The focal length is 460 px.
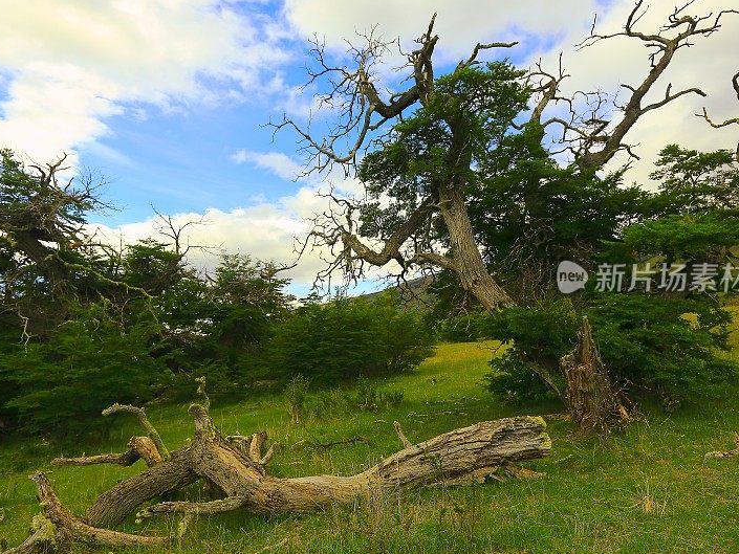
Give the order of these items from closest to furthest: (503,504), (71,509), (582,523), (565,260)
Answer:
(582,523)
(503,504)
(71,509)
(565,260)

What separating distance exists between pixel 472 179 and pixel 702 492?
736 cm

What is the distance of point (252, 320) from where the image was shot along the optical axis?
24.9 metres

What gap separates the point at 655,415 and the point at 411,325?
56.0 feet

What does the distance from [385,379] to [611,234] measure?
14724 millimetres

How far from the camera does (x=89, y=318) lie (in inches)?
693

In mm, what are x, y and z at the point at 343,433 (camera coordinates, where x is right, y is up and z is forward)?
(-625, -3733, 11063)

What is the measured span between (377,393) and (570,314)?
9.21m

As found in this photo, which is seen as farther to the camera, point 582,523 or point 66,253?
point 66,253

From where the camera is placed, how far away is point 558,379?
31.1 feet

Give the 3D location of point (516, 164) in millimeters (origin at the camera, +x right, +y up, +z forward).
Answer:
(3097, 2366, 9762)

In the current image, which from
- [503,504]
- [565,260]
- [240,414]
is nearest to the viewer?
[503,504]

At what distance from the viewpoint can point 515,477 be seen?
657 cm

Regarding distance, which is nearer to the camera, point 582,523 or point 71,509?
point 582,523

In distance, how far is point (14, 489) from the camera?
9.81 meters

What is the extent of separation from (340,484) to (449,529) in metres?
2.05

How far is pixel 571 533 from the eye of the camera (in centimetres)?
447

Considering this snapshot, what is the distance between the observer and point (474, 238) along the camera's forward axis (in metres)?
10.8

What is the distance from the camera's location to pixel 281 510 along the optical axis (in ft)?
19.5

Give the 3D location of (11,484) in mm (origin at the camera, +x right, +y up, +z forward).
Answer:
(-8179, -4737, 10572)

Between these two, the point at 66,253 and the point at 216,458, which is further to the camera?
the point at 66,253

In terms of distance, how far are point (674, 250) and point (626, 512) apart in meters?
5.05

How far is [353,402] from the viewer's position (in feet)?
48.0
